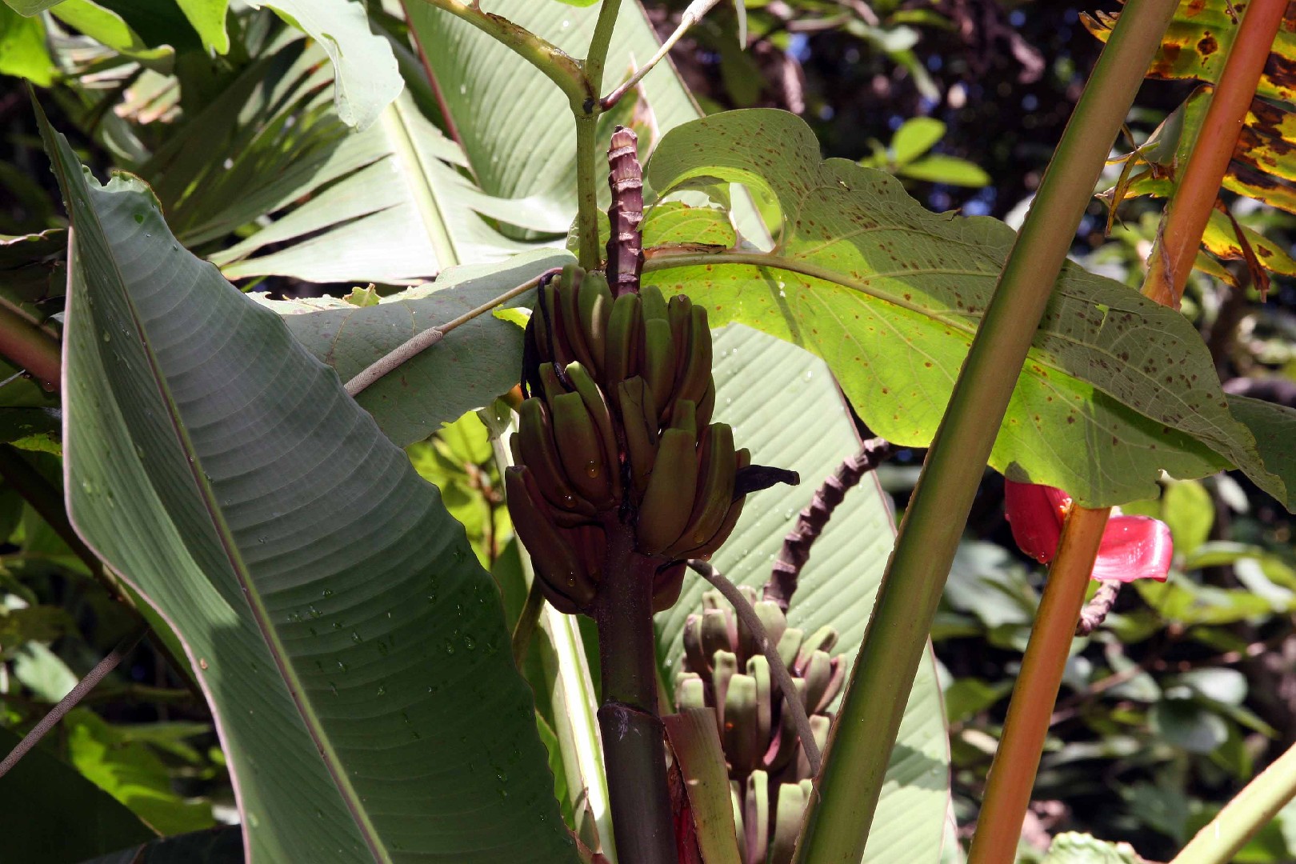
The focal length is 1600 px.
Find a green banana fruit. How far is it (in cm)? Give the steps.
Pixel: (547, 544)
Edges: (508, 468), (579, 610)
Size in the image = √((579 − 508)² + (610 − 468)²) = 159 px
True size ≈ 8.4 cm
Depth = focal length × true size ÷ size in the image = 1600 × 8.4 ÷ 159 = 84.5 cm
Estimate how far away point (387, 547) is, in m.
0.783
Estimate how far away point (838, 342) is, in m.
1.036
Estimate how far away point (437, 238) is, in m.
1.306
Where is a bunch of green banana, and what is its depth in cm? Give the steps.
Pixel: (622, 437)
Edges: (602, 274), (656, 608)
Size in the image = √((656 − 602)² + (608 − 274)²) = 338 px
True size ≈ 17.9 cm
Depth = focal length × true size ÷ size in the image = 1600 × 17.9 ÷ 338 = 84.7 cm
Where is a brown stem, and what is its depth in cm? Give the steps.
Pixel: (821, 518)
Edges: (765, 598), (876, 438)
Size in the image = √((876 − 765)² + (598 − 438)²) = 195 px
True size ≈ 12.6 cm
Depth = focal length × true size ÷ size in the image = 1600 × 12.6 ÷ 195 = 103.4 cm
